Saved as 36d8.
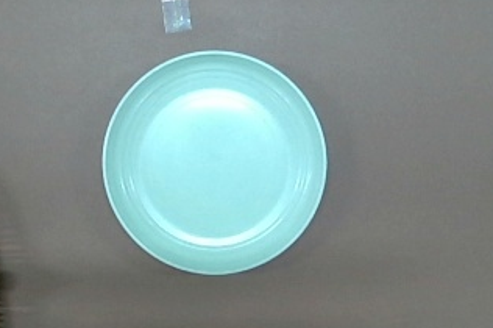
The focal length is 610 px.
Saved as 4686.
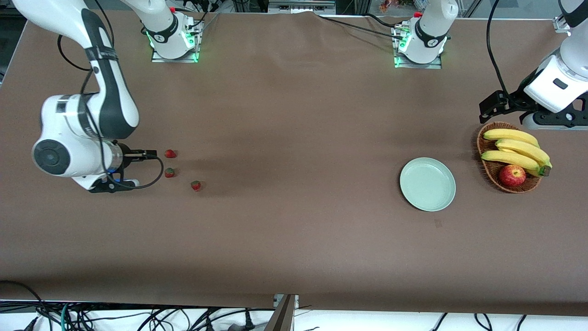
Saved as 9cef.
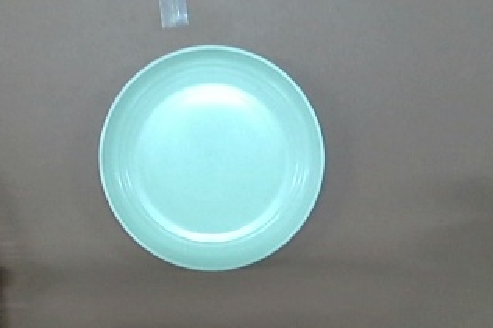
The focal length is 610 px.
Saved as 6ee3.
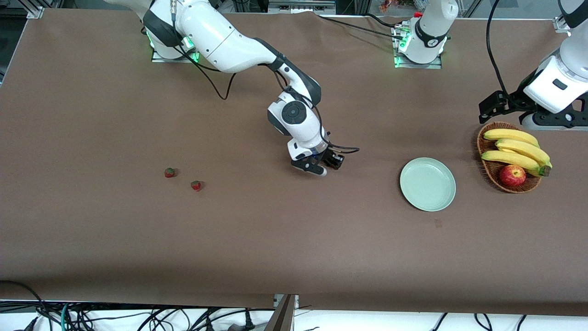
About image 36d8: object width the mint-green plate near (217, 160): 0.199 meters
